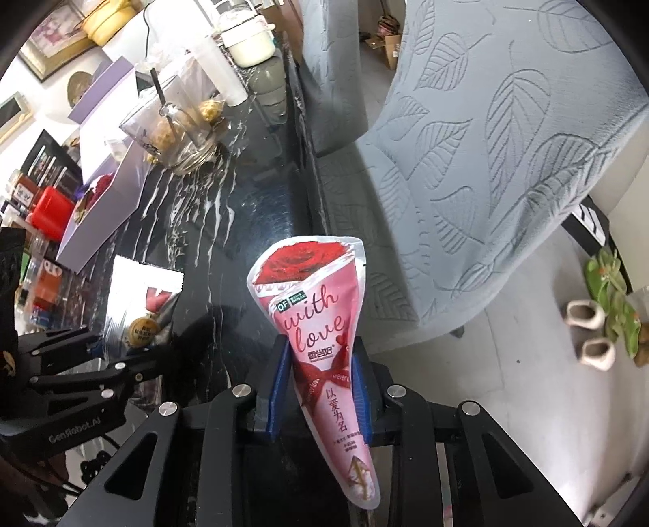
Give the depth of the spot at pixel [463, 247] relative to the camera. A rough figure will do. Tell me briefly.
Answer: Approximately 272 mm.
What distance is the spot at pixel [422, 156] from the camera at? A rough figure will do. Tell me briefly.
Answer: 326 mm.
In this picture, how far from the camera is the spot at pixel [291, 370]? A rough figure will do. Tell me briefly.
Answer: About 113 mm.
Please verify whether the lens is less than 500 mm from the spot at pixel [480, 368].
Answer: nope
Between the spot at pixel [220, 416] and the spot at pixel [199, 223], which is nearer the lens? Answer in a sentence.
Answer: The spot at pixel [220, 416] is nearer the lens.
